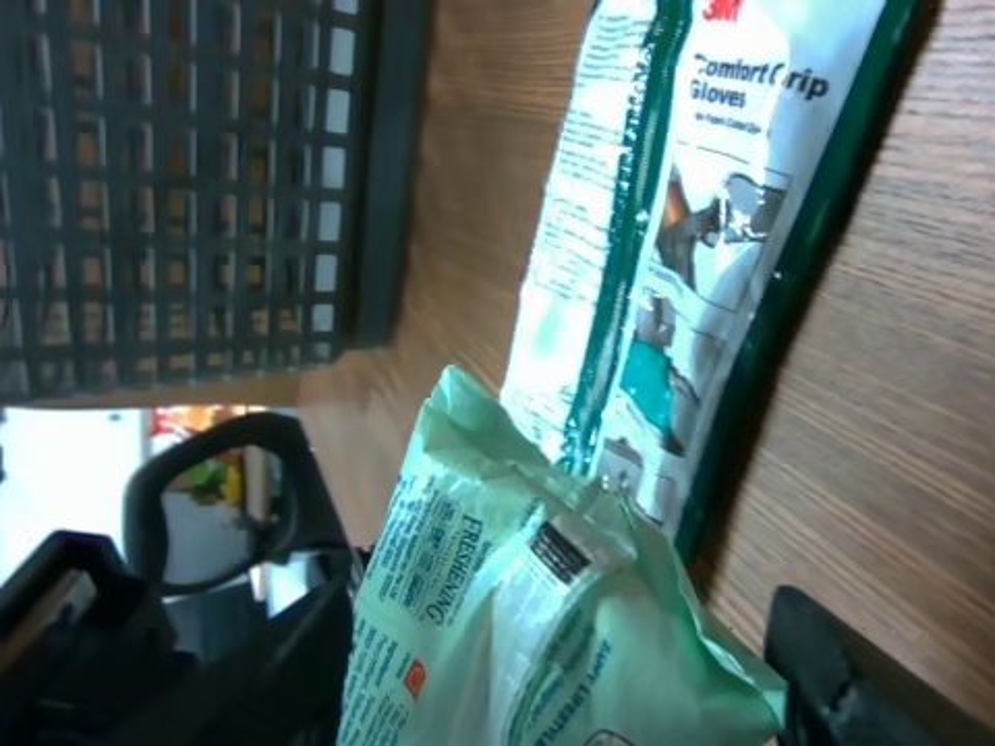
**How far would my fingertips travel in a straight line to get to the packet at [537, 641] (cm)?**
1.2 centimetres

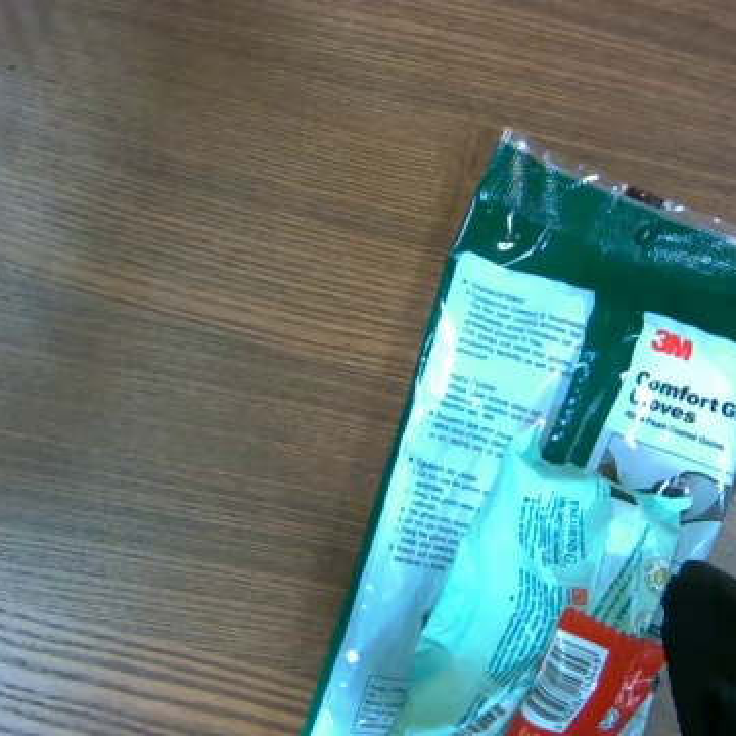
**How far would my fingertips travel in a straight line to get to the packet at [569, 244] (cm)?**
19.3 centimetres

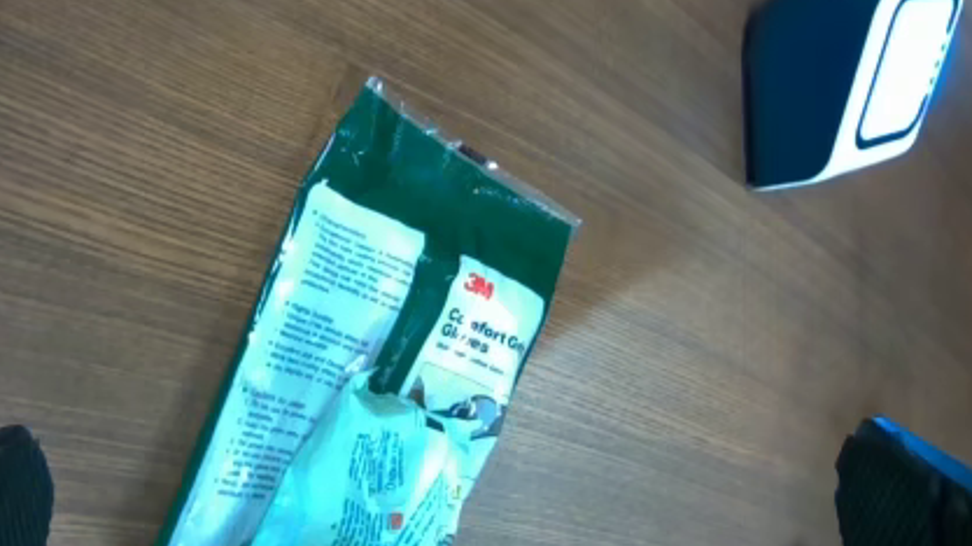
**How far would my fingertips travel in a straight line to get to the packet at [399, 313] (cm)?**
20.6 centimetres

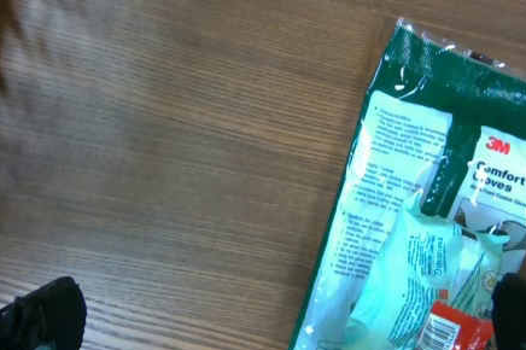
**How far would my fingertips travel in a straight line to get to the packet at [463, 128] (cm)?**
19.1 centimetres

